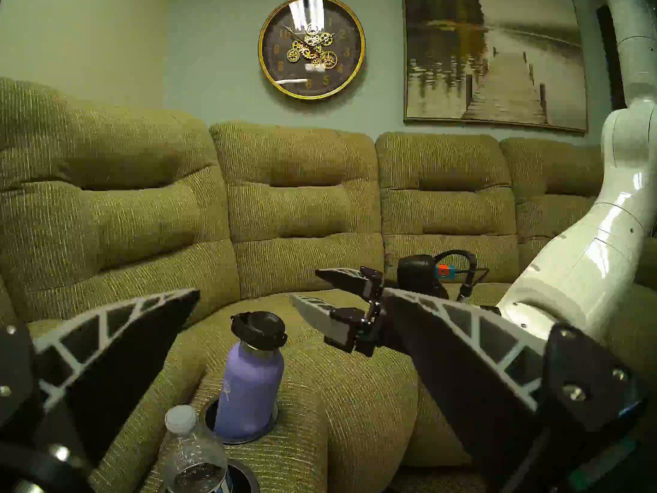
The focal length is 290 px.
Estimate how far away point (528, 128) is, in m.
1.512
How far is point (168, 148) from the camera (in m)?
0.874
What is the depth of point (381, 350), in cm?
67.2
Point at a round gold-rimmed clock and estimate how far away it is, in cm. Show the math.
Location: (312, 38)
Opposite edges: (258, 47), (365, 47)
Span in pixels = 365 − 258 = 107 px
Physical span ≈ 60.1 cm
Distance = focal length × physical span / span in pixels = 290 × 60.1 / 107 = 162.9 cm
